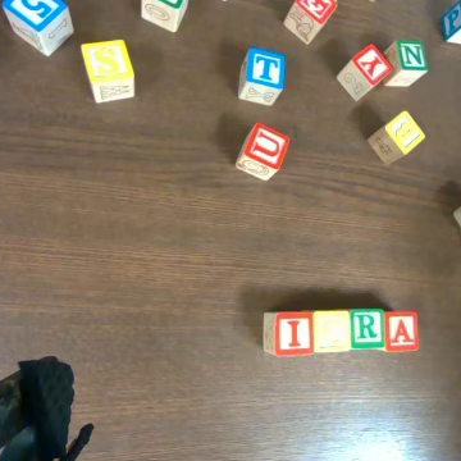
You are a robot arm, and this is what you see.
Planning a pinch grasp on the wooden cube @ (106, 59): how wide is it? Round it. Roughly 3 centimetres.
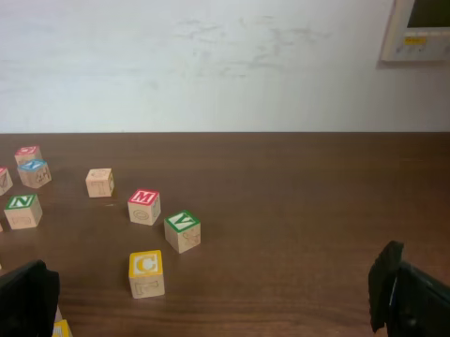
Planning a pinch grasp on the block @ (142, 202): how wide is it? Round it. Roughly 4 centimetres.
